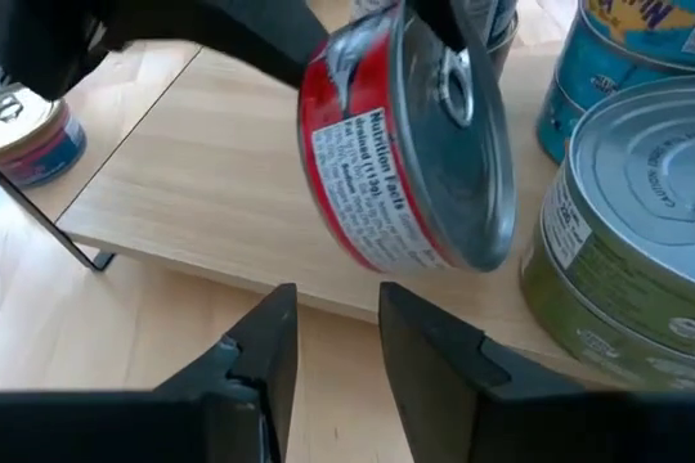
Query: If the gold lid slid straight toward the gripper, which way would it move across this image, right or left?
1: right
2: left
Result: 1
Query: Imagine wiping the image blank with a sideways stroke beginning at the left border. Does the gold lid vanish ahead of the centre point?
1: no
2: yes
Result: 2
